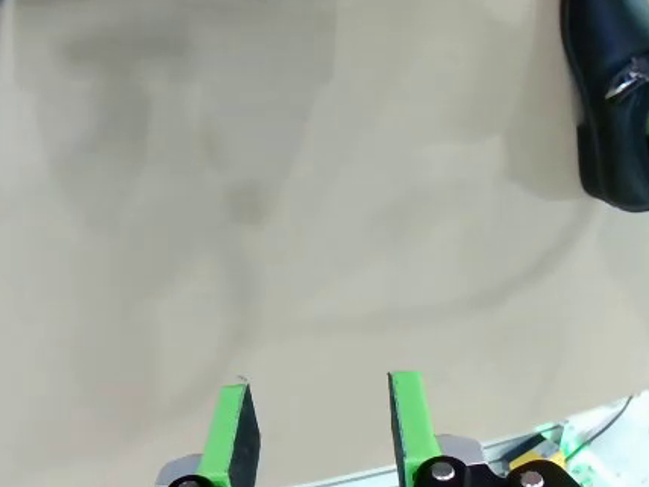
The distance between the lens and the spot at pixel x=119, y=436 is 39 centimetres.
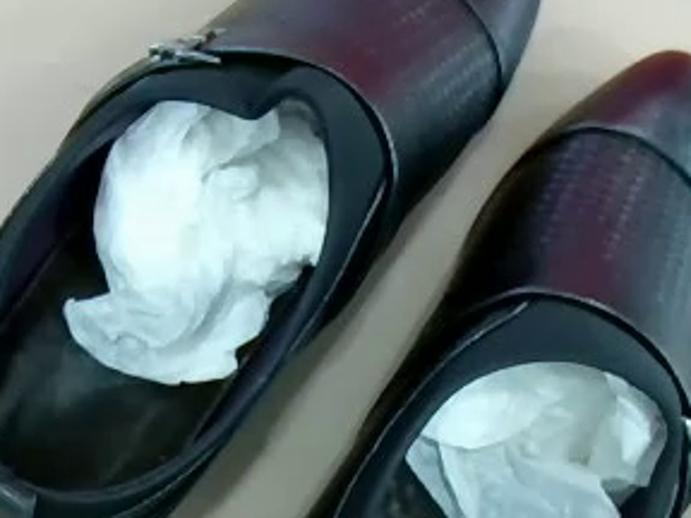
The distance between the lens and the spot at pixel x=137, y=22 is 29 centimetres.
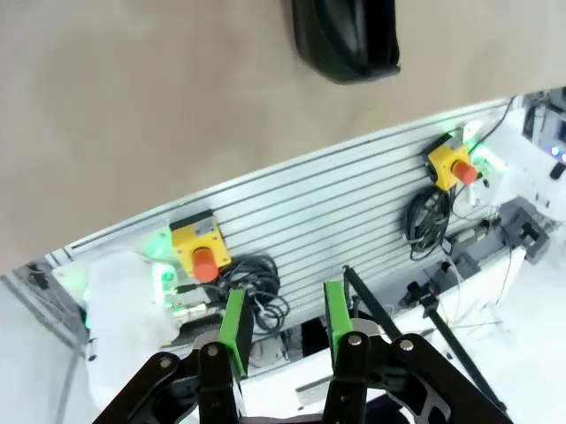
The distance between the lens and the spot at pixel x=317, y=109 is 32 centimetres.
